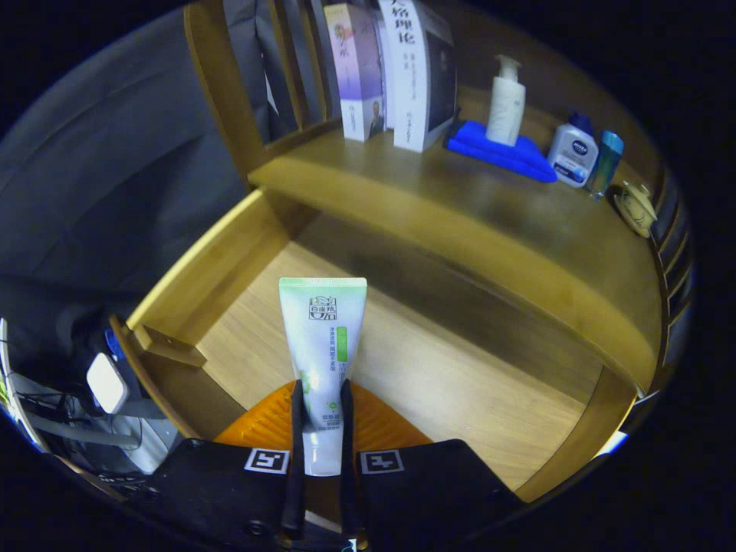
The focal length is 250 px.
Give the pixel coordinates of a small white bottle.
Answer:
(573,154)

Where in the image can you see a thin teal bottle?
(607, 162)

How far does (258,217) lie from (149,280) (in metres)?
0.786

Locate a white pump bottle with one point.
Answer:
(507, 100)

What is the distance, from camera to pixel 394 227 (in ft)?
0.602

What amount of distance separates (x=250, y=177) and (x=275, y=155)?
0.045 meters

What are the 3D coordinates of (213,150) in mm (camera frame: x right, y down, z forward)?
(-443, -449, 562)

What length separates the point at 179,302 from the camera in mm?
195

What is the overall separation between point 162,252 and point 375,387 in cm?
85.8

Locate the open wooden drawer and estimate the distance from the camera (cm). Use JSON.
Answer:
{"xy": [445, 368], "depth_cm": 22.7}

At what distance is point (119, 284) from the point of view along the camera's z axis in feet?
1.791

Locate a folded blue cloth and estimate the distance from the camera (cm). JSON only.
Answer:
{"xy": [498, 149], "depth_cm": 22.9}

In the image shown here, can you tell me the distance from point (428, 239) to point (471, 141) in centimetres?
18.3

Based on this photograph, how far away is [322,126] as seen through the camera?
0.270m

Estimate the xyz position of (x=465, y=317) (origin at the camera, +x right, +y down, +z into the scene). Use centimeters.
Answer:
(10.8, 4.9, 25.7)

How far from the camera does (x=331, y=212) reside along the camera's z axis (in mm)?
204

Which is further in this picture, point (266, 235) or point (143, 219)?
point (143, 219)

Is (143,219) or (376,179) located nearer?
(376,179)

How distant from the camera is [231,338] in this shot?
24.5cm

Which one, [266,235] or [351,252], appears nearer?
[266,235]

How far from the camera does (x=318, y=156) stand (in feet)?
0.818

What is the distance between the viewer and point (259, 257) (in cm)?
27.7
